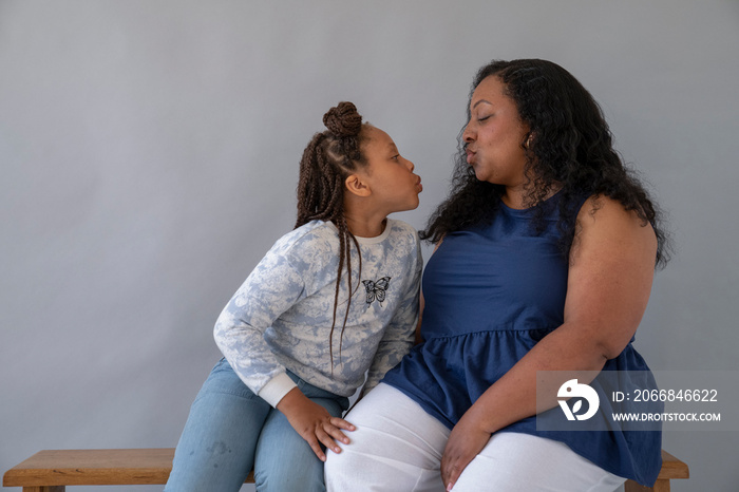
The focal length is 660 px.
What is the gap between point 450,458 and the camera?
4.84ft

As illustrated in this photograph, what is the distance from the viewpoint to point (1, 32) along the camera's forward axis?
230 centimetres

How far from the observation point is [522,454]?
1.38 metres

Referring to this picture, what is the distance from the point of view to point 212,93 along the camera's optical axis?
2359 millimetres

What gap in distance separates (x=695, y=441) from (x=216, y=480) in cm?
182

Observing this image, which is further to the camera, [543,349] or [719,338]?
[719,338]

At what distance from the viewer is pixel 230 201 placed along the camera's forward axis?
238 cm

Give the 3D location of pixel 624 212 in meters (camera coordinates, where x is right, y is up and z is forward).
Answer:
(0.60, 0.08, 1.55)

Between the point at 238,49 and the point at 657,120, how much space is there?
1519mm

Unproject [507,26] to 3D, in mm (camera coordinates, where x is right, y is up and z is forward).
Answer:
(495, 787, 2379)

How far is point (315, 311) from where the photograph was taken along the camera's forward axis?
1648 millimetres

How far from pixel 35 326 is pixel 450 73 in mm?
1733

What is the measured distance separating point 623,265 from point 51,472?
151 cm

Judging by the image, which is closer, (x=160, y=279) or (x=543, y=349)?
(x=543, y=349)

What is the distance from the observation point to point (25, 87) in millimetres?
2309

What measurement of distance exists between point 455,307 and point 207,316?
3.46ft

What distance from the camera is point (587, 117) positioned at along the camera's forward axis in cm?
176

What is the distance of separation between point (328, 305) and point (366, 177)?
341 mm

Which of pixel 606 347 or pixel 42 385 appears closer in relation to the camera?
pixel 606 347

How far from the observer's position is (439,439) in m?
1.56

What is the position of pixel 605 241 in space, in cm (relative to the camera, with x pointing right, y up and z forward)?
(54, 1, 151)
